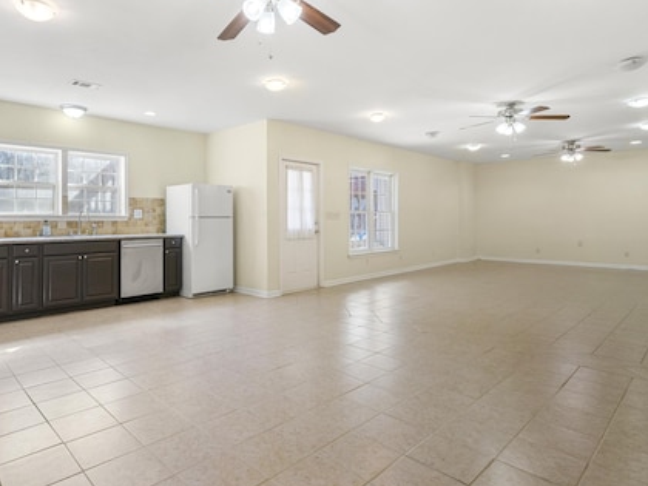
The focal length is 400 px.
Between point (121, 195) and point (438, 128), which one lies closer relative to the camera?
point (121, 195)

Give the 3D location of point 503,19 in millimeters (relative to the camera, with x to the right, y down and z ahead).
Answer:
(1329, -1716, 3239)

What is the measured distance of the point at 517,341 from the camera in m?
4.26

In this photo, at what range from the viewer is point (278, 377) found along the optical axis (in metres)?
3.07

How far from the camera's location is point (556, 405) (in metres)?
2.91

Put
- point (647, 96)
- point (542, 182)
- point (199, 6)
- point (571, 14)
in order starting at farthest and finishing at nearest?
point (542, 182) → point (647, 96) → point (571, 14) → point (199, 6)

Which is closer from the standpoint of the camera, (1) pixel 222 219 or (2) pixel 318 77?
(2) pixel 318 77

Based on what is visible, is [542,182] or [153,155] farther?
[542,182]

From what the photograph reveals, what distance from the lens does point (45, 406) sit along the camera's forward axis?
93.3 inches

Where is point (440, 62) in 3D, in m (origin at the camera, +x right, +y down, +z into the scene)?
(1.10, -1.78, 4.09)

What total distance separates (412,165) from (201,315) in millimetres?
6392

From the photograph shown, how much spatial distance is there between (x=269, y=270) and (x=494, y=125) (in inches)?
170

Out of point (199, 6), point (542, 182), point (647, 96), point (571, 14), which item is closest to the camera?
point (199, 6)

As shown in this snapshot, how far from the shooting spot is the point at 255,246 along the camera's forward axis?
20.4 ft

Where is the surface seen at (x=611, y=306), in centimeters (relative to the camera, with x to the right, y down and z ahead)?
(368, 80, 609)

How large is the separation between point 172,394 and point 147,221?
404 cm

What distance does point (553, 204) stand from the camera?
35.8ft

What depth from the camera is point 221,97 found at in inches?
188

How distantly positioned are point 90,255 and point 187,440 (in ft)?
12.0

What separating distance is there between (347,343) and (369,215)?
4.66m

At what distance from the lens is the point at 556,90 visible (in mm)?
5198

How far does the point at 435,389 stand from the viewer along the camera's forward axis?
303 centimetres

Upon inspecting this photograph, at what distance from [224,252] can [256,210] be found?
832 mm
